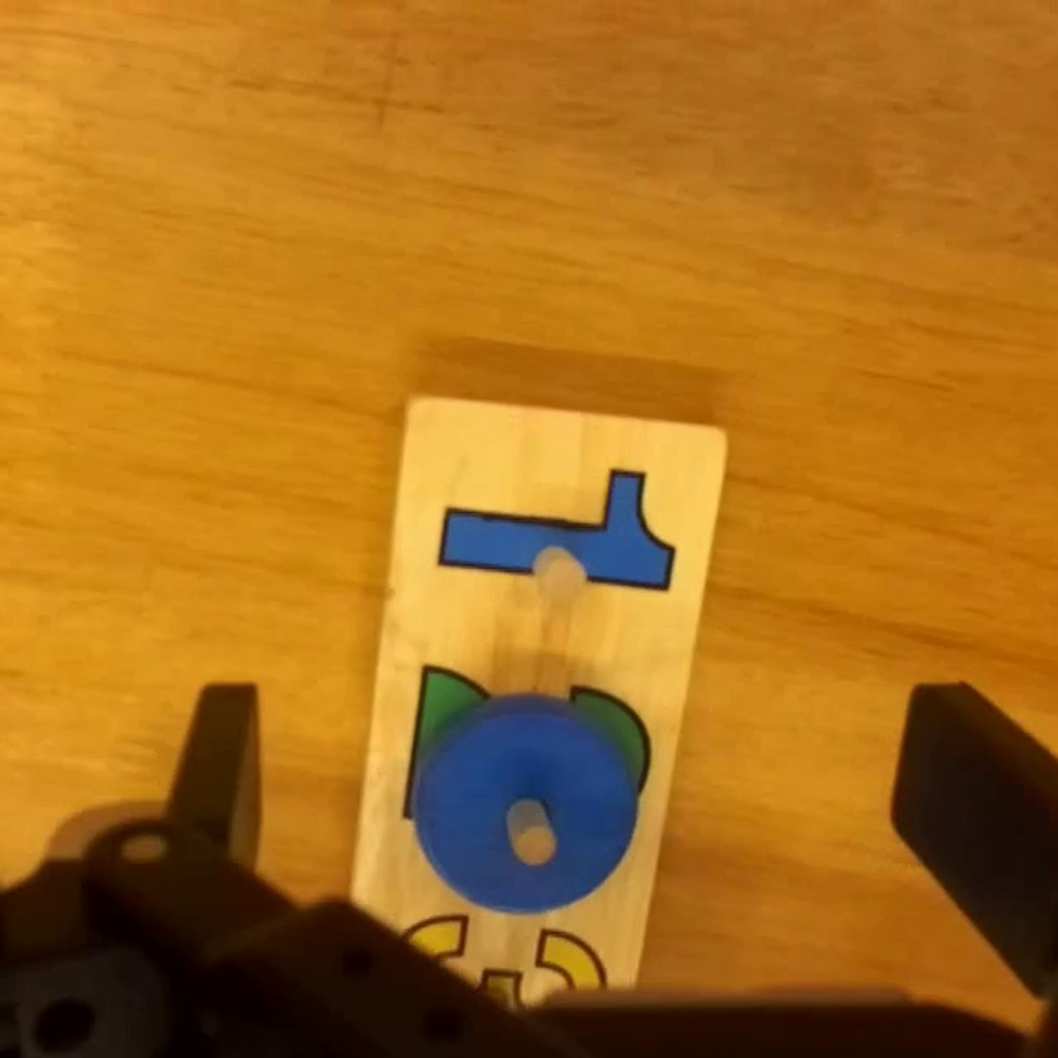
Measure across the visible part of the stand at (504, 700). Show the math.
True span ≈ 5.5 cm
Edge pixels: (374, 685), (680, 722)
Span in pixels = √((680 − 374)² + (722 − 685)²) = 308 px
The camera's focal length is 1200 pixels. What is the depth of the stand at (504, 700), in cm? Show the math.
Depth = focal length × true span / span in pixels = 1200 × 5.5 / 308 = 21.4 cm
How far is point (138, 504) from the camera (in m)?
0.213
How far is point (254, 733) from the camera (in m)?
0.143
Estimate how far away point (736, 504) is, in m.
0.212
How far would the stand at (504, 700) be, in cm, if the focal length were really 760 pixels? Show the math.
Depth = focal length × true span / span in pixels = 760 × 5.5 / 308 = 13.6 cm
